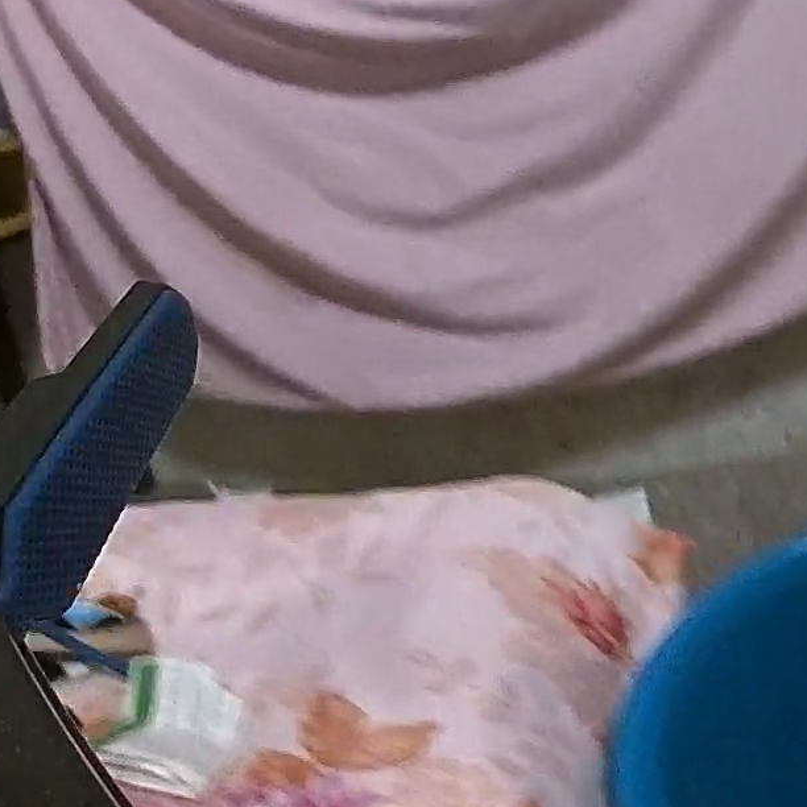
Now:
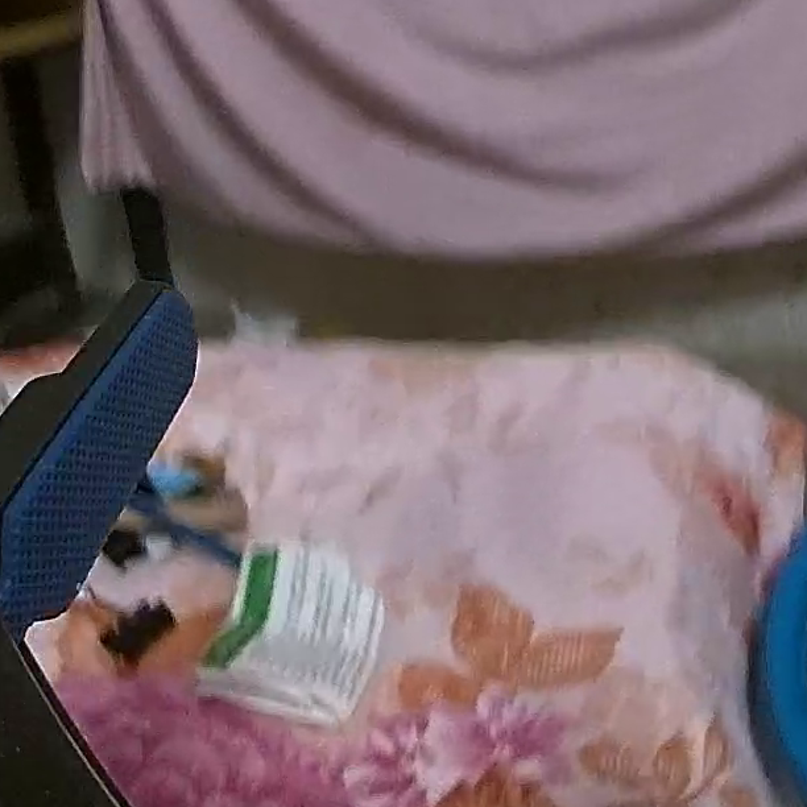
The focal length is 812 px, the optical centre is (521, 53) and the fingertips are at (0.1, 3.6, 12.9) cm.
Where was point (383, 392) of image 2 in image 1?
[266, 536]
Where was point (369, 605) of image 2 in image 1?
[233, 707]
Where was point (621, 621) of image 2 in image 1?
[440, 716]
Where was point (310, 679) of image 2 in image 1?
[179, 763]
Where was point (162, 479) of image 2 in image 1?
[79, 614]
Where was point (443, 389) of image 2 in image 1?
[317, 531]
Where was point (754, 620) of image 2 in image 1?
[612, 721]
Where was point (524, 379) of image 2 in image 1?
[391, 516]
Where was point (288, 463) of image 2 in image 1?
[190, 600]
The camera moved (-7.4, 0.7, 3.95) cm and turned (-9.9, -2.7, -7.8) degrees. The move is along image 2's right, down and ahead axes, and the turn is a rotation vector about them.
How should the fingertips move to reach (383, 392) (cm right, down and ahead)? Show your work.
Same point in image 1: (266, 536)
Lens distortion: too large to triangulate
Depth: about 34.2 cm
Right of the camera: about -6.3 cm
Down from the camera: about 15.4 cm
From the fingertips = (right, down, depth) - fingertips = (-6.3, 15.4, 34.2) - (0.1, 3.6, 12.9) = (-6.4, 11.8, 21.3) cm
Between the fingers? no
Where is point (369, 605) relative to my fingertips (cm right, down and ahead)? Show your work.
Same point in image 1: (233, 707)
Lens distortion: too large to triangulate
Depth: about 21.1 cm
Right of the camera: about -4.8 cm
Down from the camera: about 17.5 cm
From the fingertips = (right, down, depth) - fingertips = (-4.8, 17.5, 21.1) - (0.1, 3.6, 12.9) = (-4.9, 13.9, 8.2) cm
Between the fingers? no
